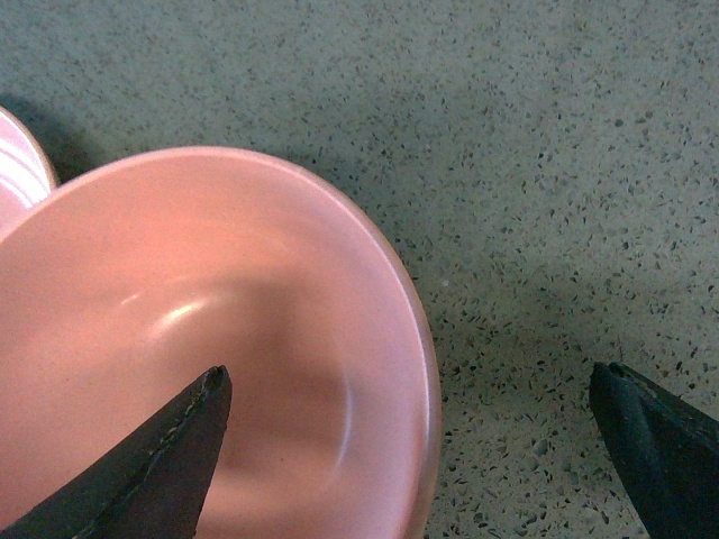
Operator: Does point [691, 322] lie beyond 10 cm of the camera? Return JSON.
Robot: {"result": true}
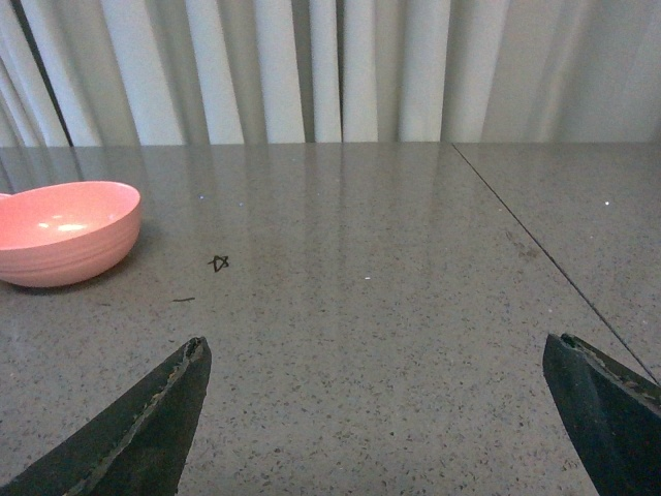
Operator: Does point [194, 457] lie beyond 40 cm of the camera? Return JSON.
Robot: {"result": false}
